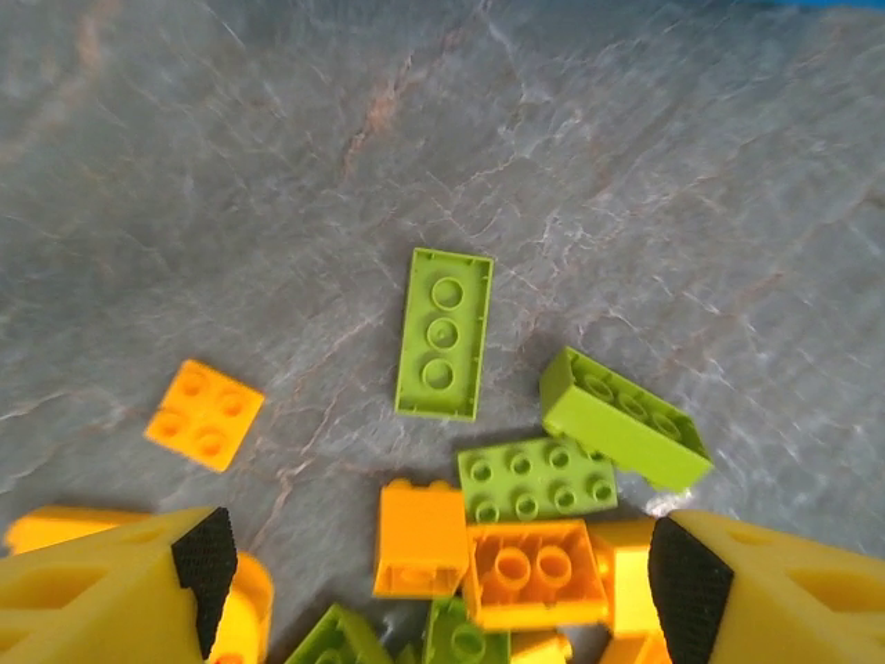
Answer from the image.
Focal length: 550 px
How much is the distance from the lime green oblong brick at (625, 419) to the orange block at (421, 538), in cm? Approximately 8.4 cm
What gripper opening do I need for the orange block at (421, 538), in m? Approximately 0.032 m
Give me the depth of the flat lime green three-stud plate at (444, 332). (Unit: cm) Approximately 21.3 cm
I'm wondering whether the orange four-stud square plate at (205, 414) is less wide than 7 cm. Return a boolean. True
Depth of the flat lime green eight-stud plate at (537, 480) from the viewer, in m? Approximately 0.215 m
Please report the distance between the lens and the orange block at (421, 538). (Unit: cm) Approximately 19.2 cm
